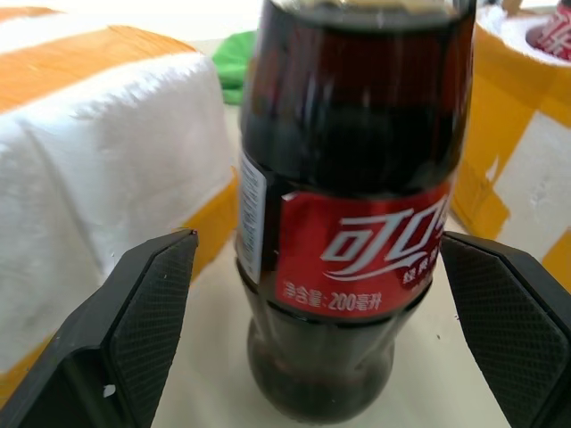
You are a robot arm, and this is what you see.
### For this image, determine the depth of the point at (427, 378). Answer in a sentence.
Relative to the camera, the point at (427, 378) sits at a depth of 5.5 inches.

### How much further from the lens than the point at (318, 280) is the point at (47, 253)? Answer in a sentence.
Compared with the point at (318, 280), the point at (47, 253) is farther from the lens by 1.5 inches.

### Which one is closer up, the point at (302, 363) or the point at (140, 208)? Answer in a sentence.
Of the point at (302, 363) and the point at (140, 208), the camera is closer to the point at (302, 363).

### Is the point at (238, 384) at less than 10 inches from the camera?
Yes

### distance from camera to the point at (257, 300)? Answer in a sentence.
The point at (257, 300) sits 3.4 inches from the camera.

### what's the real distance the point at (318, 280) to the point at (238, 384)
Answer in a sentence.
Between the point at (318, 280) and the point at (238, 384), the distance is 3.6 inches.

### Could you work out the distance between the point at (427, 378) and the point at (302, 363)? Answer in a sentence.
Measured in 3D, the distance from the point at (427, 378) to the point at (302, 363) is 2.7 inches.

